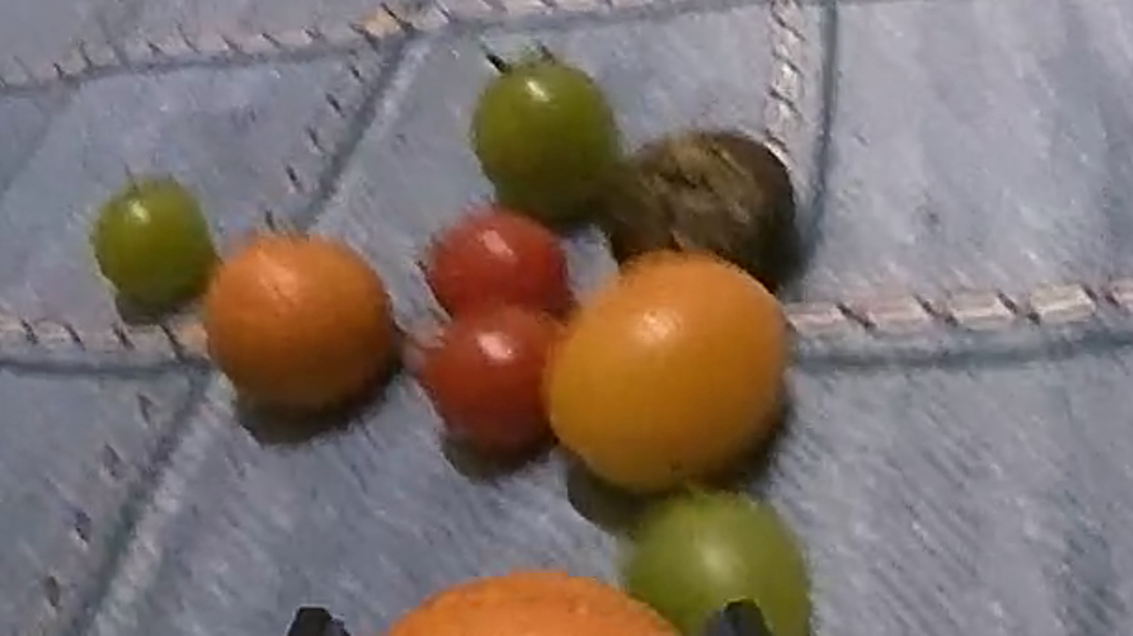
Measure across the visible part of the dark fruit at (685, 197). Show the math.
Actual size: about 3.7 cm
Edges: (611, 185), (794, 215)
Size in the image = sqrt((794 - 611)^2 + (215 - 185)^2) = 185 px
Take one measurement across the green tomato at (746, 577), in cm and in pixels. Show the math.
Actual size: about 2.7 cm
Edges: (635, 533), (809, 603)
Size in the image = sqrt((809 - 635)^2 + (603 - 533)^2) = 188 px
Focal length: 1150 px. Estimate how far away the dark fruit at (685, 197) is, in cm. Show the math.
Distance = focal length * actual size / size in the image = 1150 * 3.7 / 185 = 23.0 cm
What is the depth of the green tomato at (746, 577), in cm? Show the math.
Distance = focal length * actual size / size in the image = 1150 * 2.7 / 188 = 16.5 cm
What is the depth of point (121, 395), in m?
0.255
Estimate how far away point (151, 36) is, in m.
0.382
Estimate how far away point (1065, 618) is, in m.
0.157
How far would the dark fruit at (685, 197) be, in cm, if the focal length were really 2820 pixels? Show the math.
Distance = focal length * actual size / size in the image = 2820 * 3.7 / 185 = 56.4 cm
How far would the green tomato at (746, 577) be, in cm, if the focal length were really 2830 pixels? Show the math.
Distance = focal length * actual size / size in the image = 2830 * 2.7 / 188 = 40.6 cm
